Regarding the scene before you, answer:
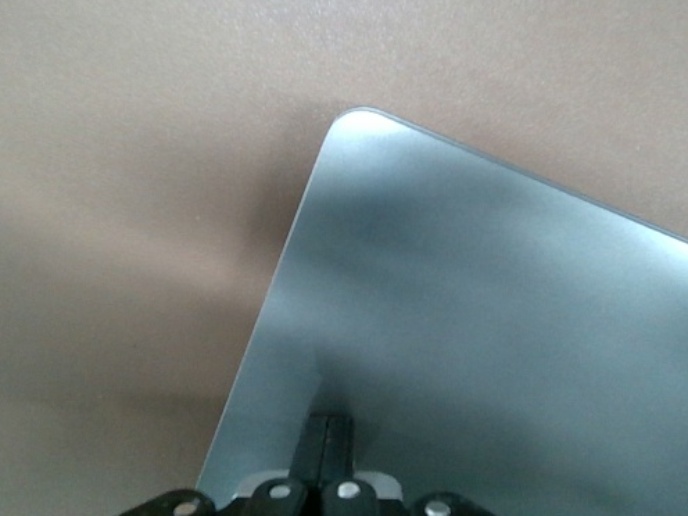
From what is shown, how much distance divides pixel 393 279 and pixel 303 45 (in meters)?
0.07

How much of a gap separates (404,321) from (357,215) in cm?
3.4

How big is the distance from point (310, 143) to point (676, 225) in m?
0.11

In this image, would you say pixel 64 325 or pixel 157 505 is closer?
pixel 157 505

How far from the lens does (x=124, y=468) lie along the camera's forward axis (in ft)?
0.60

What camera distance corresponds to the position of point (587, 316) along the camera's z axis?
0.499ft

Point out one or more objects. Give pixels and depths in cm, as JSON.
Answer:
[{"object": "lid", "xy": [509, 310], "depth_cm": 15.2}]

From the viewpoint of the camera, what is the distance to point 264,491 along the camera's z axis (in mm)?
119

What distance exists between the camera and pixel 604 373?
0.515 ft

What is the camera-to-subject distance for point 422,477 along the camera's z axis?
0.559ft

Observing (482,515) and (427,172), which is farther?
(427,172)

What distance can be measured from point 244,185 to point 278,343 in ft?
0.15

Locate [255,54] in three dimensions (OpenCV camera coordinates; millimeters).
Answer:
(-23, -54, 141)

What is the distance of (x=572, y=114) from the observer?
0.466ft

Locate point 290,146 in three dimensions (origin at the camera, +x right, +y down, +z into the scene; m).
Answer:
(-0.015, -0.031, 0.148)

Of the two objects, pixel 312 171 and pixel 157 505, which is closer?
pixel 157 505

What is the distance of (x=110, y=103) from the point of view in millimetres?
147

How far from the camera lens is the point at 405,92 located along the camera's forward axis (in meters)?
0.14
